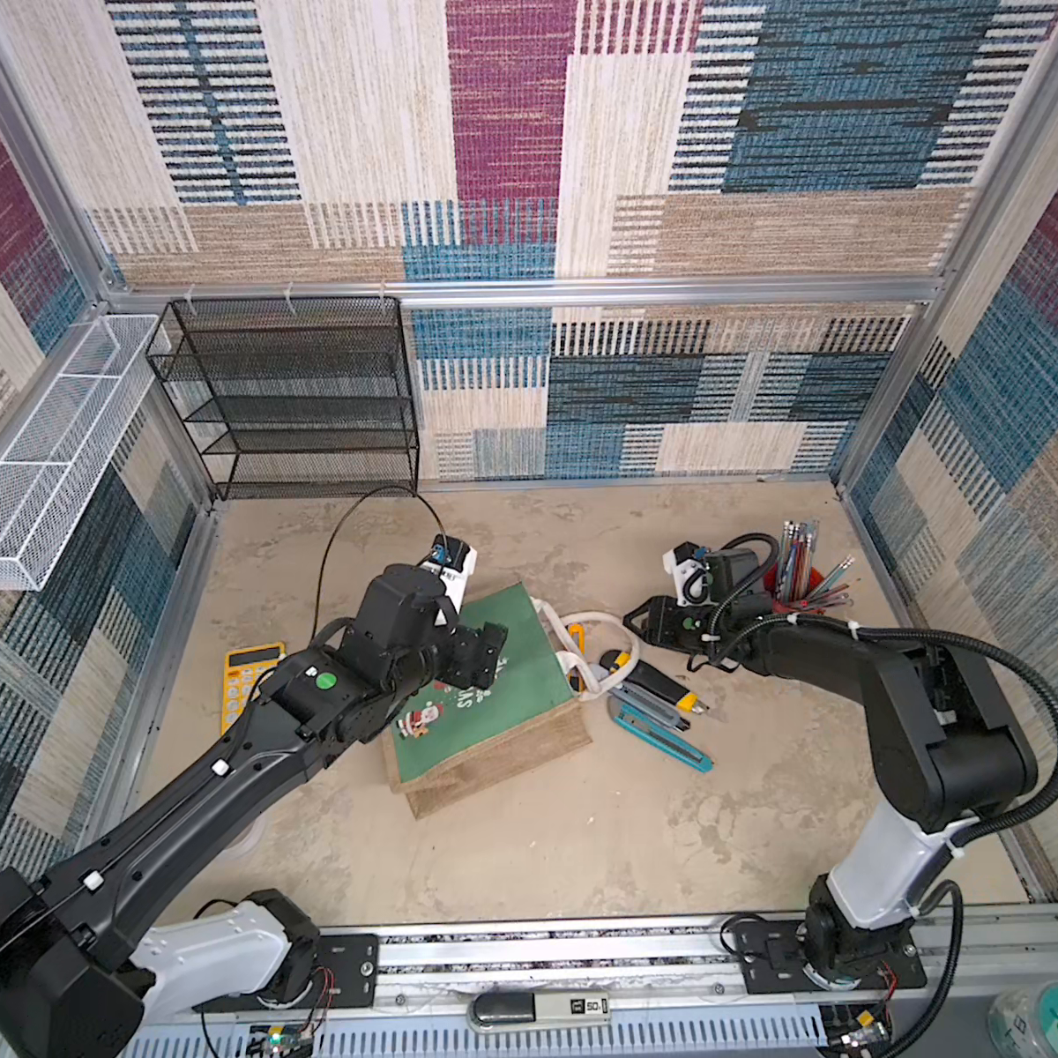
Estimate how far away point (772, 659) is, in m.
0.702
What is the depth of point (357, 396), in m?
1.132
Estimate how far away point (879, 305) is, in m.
1.006
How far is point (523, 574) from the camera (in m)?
1.103
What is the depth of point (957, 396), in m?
0.965
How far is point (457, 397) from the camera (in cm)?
113.2
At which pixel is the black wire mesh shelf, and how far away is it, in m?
(275, 396), 1.114 m
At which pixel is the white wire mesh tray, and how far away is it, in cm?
(118, 355), 93.7 cm
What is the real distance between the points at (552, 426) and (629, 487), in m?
0.196
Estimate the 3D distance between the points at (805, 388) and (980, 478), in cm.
30.8
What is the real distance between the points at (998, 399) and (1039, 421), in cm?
7.8
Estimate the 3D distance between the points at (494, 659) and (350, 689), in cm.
18.8
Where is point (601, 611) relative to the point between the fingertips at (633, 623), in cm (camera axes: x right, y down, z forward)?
-3.6, -1.2, 7.0
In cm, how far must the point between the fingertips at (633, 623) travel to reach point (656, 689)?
9.8
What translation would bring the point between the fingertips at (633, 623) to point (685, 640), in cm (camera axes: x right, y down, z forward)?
4.6, 1.0, -10.9
